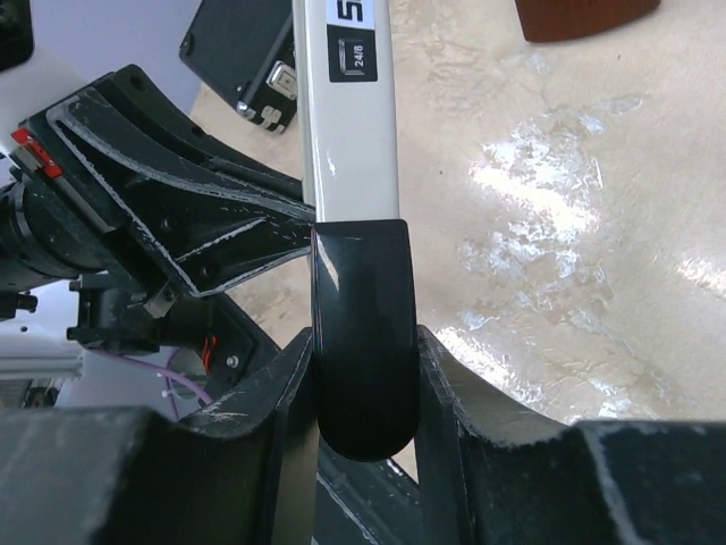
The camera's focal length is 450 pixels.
Question: Report the depth value at point (340,298). Roughly is fine.
Answer: 4 in from the camera.

Question: Range to point (559,142)? Roughly is fine.
Answer: Roughly 13 in.

Question: For this image, determine the depth of point (576,232). Roughly is fine.
Answer: It's about 13 in away.

